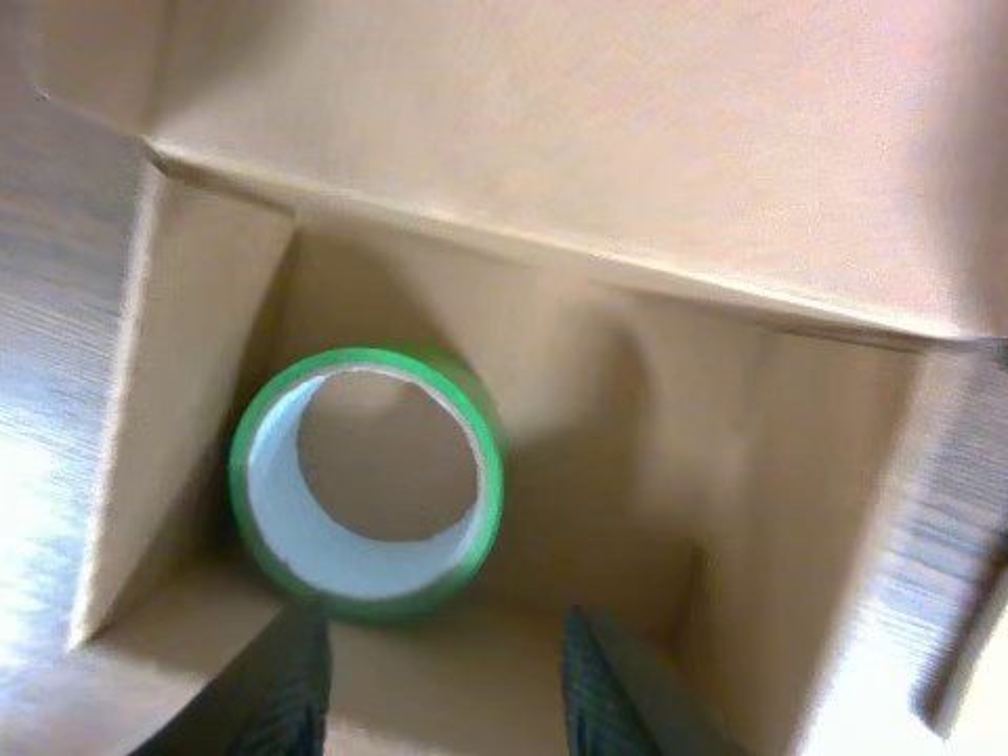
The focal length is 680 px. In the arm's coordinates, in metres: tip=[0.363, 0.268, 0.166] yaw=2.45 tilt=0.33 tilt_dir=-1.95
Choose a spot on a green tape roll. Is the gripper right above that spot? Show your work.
Green tape roll: at (381, 578)
Going straight down, the gripper lands at: (490, 439)
Error right in the image ≈ -0.038 m
Error up in the image ≈ -0.054 m
Image right, in the arm's axes = (cos(yaw), sin(yaw)) = (cos(2.45), sin(2.45)) = (-0.770, 0.638)
Image up, in the arm's axes = (-sin(yaw), cos(yaw)) = (-0.638, -0.770)
Move = error right · image right + error up · image up = -0.038 · (-0.770, 0.638) + (-0.054) · (-0.638, -0.770) = (0.064, 0.017) m
Target = tip + move = (0.363, 0.268) + (0.064, 0.017) = (0.427, 0.285) m
Length of the move = √(0.064² + 0.017²) = 0.066 m
Lined up (within 0.02 m)? 0.066 ≥ 0.02, so no
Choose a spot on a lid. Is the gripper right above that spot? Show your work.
Lid: at (759, 148)
Going straight down, the gripper lands at: (490, 439)
Error right in the image ≈ 0.061 m
Error up in the image ≈ 0.078 m
Image right, in the arm's axes = (cos(yaw), sin(yaw)) = (cos(2.45), sin(2.45)) = (-0.770, 0.638)
Image up, in the arm's axes = (-sin(yaw), cos(yaw)) = (-0.638, -0.770)
Move = error right · image right + error up · image up = 0.061 · (-0.770, 0.638) + 0.078 · (-0.638, -0.770) = (-0.097, -0.021) m
Target = tip + move = (0.363, 0.268) + (-0.097, -0.021) = (0.266, 0.247) m
Length of the move = √((-0.097)² + (-0.021)²) = 0.099 m
Lined up (within 0.02 m)? 0.099 ≥ 0.02, so no
